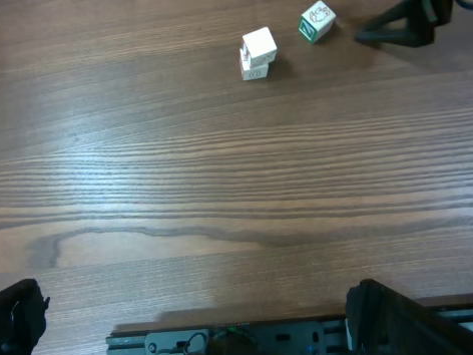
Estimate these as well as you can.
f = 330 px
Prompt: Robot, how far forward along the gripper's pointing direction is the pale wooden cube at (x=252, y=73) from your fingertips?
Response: 35.2 cm

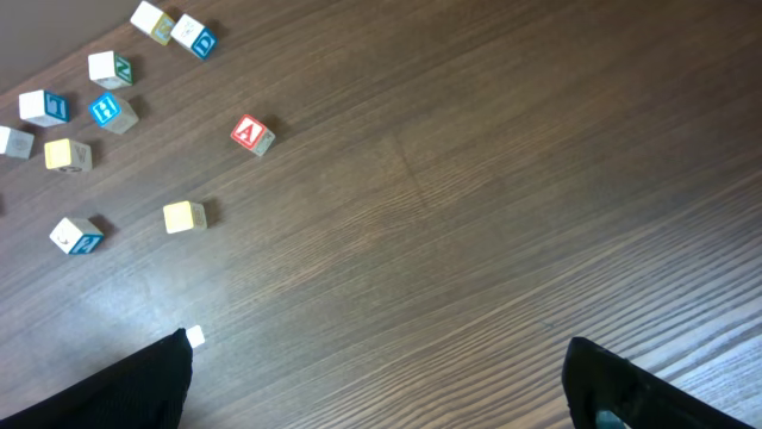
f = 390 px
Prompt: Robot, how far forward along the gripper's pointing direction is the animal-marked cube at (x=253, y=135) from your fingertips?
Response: 33.9 cm

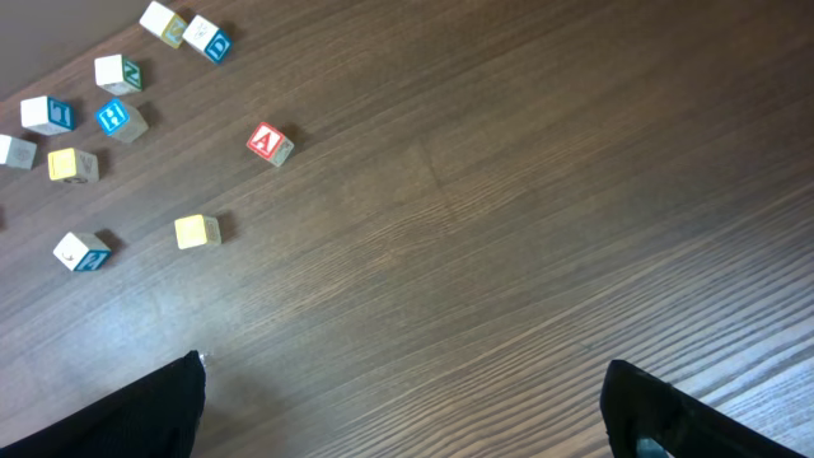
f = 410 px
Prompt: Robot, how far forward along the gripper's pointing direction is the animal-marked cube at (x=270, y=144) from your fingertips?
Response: 33.9 cm

